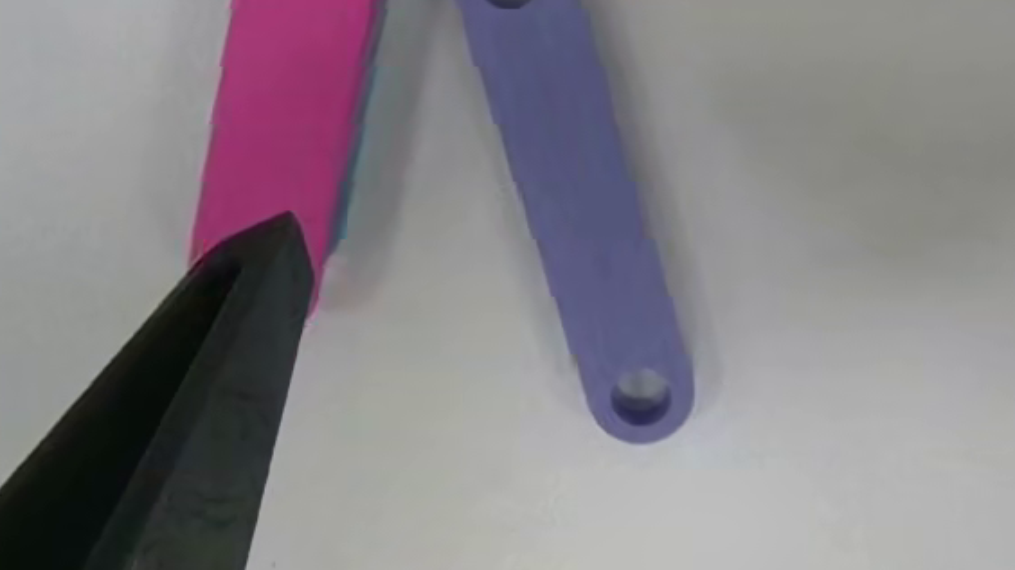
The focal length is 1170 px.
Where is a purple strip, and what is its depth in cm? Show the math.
Pixel: (571, 177)
Edges: (519, 196), (630, 159)
Size in pixels = √((630 − 519)² + (196 − 159)²) = 117 px
True size ≈ 1.9 cm
Distance = focal length × true size ÷ size in pixels = 1170 × 1.9 ÷ 117 = 19.0 cm
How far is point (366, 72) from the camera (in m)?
0.18
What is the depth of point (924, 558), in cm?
21.3
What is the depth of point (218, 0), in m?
0.18
